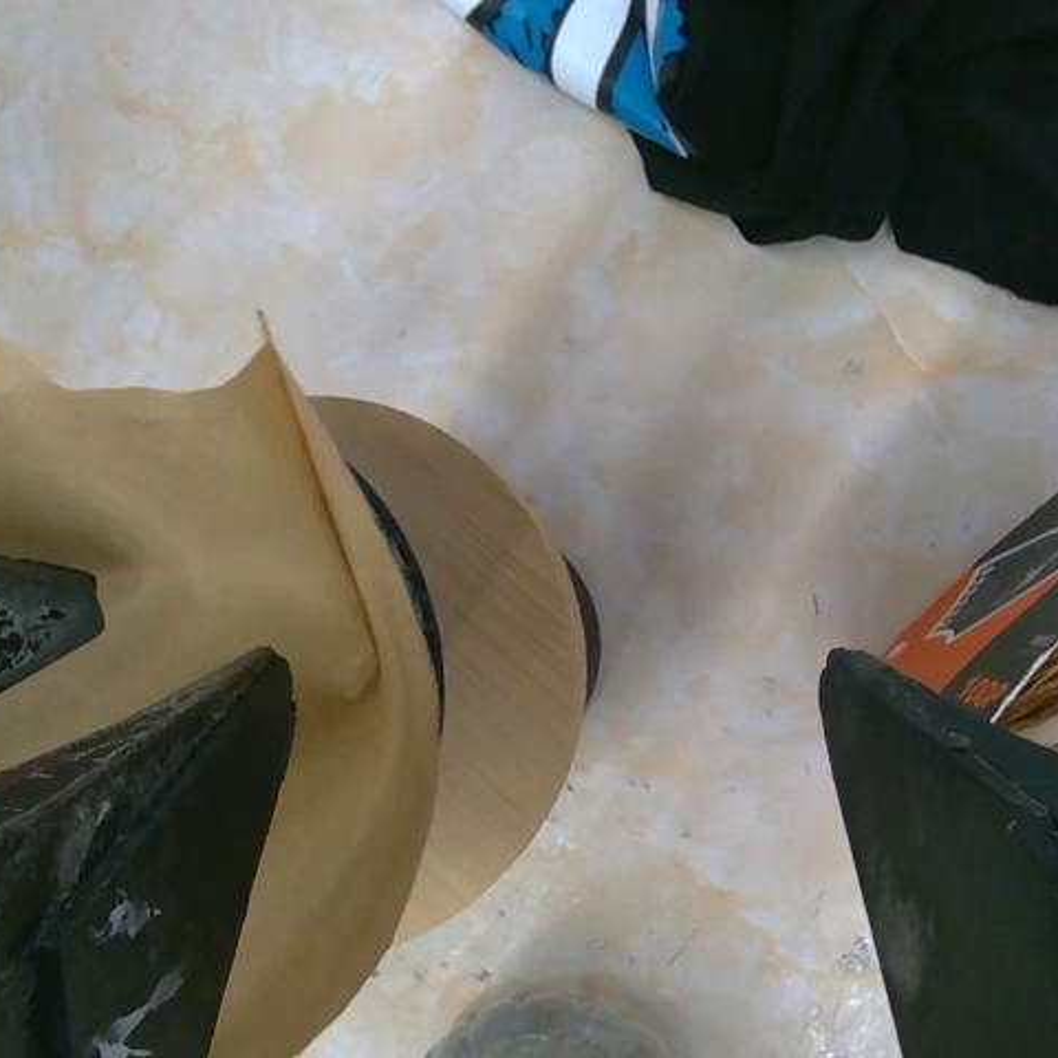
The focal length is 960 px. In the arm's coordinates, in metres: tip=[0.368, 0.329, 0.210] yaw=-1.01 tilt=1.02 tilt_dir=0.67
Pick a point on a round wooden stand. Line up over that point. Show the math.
Round wooden stand: at (519, 627)
Where the gripper would land: (656, 671)
Offset right in the picture ≈ -0.017 m
Offset up in the picture ≈ 0.008 m
Picture right, in the arm's axes = (cos(yaw), sin(yaw)) = (cos(-1.01), sin(-1.01)) = (0.532, -0.847)
Picture up, in the arm's axes = (-sin(yaw), cos(yaw)) = (0.847, 0.532)
Move = offset right · picture right + offset up · picture up = -0.017 · (0.532, -0.847) + 0.008 · (0.847, 0.532) = (-0.002, 0.019) m
Goal = tip + move = (0.368, 0.329) + (-0.002, 0.019) = (0.366, 0.348) m
Distance to move = √((-0.002)² + 0.019²) = 0.019 m
Lined up already (within 0.02 m)? 0.019 < 0.02, so yes
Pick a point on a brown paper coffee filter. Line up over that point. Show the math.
Brown paper coffee filter: at (168, 490)
Where the gripper would land: (656, 671)
Offset right in the picture ≈ -0.059 m
Offset up in the picture ≈ 0.026 m
Picture right, in the arm's axes = (cos(yaw), sin(yaw)) = (cos(-1.01), sin(-1.01)) = (0.532, -0.847)
Picture up, in the arm's axes = (-sin(yaw), cos(yaw)) = (0.847, 0.532)
Move = offset right · picture right + offset up · picture up = -0.059 · (0.532, -0.847) + 0.026 · (0.847, 0.532) = (-0.009, 0.064) m
Goal = tip + move = (0.368, 0.329) + (-0.009, 0.064) = (0.359, 0.393) m
Distance to move = √((-0.009)² + 0.064²) = 0.065 m
Lined up already (within 0.02 m)? 0.065 ≥ 0.02, so no
